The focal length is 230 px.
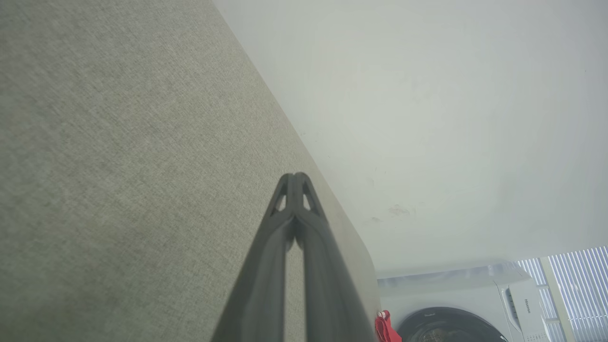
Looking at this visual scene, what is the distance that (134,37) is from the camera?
0.188 m

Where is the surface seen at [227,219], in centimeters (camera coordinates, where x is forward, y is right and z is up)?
(21.4, -6.8, -5.2)

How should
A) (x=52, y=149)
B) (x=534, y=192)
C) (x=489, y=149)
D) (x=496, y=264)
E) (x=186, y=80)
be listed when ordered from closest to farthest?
(x=52, y=149) < (x=186, y=80) < (x=489, y=149) < (x=534, y=192) < (x=496, y=264)

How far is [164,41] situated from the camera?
0.217 m

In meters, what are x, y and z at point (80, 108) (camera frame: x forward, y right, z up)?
(0.137, -0.135, 0.033)

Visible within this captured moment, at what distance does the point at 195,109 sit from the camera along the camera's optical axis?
0.733ft

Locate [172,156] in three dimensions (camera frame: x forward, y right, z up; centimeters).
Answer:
(18.4, -10.3, 0.4)

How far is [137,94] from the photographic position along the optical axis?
17.4 cm

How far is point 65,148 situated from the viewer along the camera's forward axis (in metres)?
0.125

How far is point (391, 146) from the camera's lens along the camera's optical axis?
2.301ft

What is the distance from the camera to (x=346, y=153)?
73.6 cm

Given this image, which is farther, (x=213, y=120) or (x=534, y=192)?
(x=534, y=192)

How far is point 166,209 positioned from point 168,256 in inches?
1.27

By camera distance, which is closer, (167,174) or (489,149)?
(167,174)

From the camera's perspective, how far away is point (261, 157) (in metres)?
0.296

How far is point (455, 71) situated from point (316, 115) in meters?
0.359

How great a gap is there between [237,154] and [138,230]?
126 mm

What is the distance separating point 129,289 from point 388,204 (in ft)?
2.762

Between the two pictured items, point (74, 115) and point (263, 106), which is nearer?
point (74, 115)

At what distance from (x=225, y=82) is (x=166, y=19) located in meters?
0.083

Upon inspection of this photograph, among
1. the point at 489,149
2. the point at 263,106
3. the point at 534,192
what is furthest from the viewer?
the point at 534,192

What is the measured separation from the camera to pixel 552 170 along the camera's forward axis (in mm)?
682

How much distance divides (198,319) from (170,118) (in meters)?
0.158
